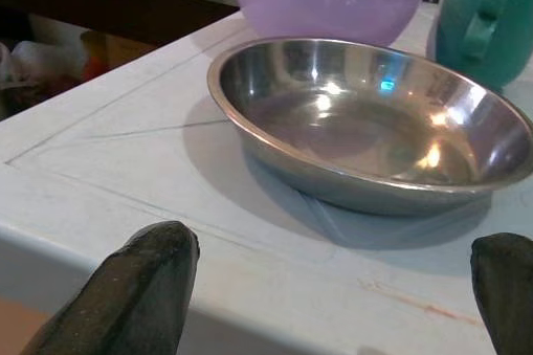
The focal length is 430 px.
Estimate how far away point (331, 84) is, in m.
0.261
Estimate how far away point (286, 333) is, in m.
0.133
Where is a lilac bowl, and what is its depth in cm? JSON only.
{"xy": [368, 8], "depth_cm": 26.4}
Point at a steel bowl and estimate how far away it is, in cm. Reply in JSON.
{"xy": [375, 130], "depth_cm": 24.7}
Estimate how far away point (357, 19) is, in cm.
27.0
